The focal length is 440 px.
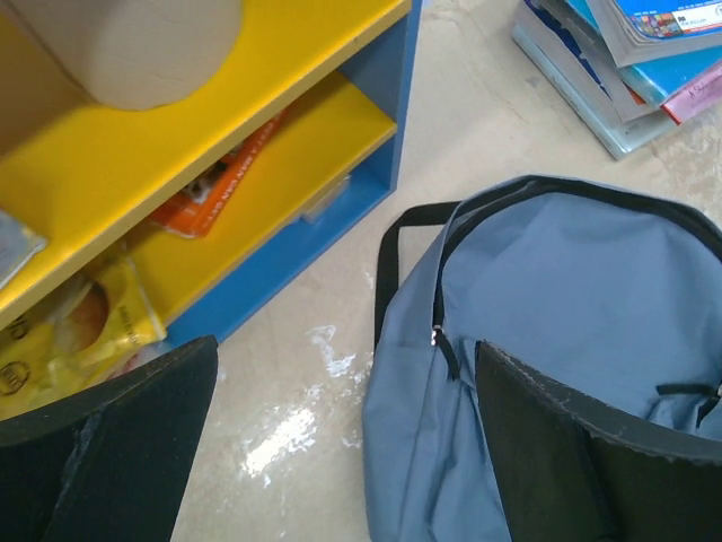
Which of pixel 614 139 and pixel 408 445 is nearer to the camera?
pixel 408 445

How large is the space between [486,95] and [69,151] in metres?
0.476

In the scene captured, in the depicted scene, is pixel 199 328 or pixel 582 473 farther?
pixel 199 328

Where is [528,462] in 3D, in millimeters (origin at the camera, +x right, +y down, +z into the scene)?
(36, 42, 98)

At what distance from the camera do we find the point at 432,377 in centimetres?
38.6

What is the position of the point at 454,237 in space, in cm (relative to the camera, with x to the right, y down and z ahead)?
(8.7, -3.8, 45.0)

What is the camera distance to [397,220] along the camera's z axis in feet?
1.677

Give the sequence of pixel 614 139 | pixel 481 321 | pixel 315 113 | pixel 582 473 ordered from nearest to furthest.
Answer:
1. pixel 582 473
2. pixel 315 113
3. pixel 481 321
4. pixel 614 139

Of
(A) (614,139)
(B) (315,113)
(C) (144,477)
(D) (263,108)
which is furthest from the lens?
(A) (614,139)

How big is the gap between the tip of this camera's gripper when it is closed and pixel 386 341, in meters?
0.243

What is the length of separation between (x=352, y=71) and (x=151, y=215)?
20.5 cm

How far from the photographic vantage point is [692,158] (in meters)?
0.531

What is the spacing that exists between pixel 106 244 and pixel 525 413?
0.218 m

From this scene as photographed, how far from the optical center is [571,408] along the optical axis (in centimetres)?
8.7

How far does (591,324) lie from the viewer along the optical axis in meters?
0.442

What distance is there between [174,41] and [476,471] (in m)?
0.404

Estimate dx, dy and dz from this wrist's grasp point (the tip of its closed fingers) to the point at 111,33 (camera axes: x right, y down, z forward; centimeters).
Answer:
(-10.6, -13.1, 4.4)

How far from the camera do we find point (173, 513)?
0.114m

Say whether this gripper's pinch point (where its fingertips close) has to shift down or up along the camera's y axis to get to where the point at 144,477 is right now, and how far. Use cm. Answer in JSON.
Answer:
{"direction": "down", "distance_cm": 2.2}

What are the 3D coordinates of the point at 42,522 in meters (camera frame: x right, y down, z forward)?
(-0.051, 0.039, 0.068)

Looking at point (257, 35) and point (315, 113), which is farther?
point (315, 113)

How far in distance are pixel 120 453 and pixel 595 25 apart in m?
0.554

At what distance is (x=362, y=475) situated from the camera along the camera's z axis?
0.440 meters

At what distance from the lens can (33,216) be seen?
8.66 inches

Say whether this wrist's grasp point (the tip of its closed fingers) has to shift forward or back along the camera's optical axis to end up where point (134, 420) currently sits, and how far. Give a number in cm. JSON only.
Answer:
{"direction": "back", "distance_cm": 5.4}

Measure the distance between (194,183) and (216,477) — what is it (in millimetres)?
292

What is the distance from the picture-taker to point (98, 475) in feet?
0.268
